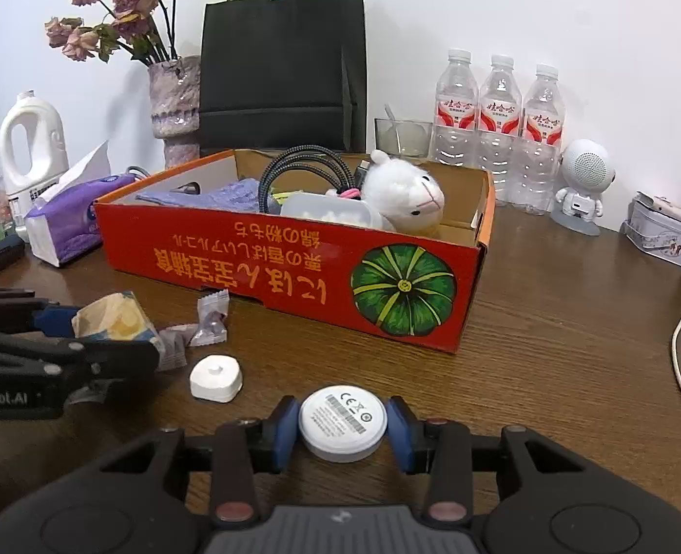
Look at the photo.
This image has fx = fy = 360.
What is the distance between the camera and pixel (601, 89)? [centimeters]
Close to 38.5 centimeters.
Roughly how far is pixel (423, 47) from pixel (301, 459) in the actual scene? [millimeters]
roughly 568 millimeters
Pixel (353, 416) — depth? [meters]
Pixel (353, 416) sits about 0.134 meters away.
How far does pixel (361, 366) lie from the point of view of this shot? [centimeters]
Maybe 19.9 centimeters.
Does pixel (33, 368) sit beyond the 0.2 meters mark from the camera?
No.
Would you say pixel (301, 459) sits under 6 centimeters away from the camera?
No.
